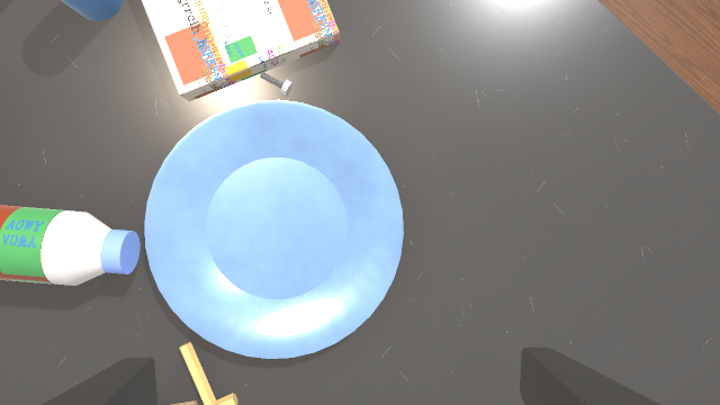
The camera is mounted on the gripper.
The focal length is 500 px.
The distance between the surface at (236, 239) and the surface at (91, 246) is 94 mm.
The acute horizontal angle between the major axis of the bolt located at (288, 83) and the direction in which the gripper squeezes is 29 deg.
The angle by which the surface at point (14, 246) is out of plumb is 88 deg.
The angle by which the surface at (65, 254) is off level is 30 deg.
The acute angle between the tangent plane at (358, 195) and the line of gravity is 69 deg.
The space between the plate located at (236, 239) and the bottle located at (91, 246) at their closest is 5 mm.
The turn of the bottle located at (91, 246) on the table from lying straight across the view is 5 deg.
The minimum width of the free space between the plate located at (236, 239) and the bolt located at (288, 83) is 9 mm.
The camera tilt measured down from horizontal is 89 deg.
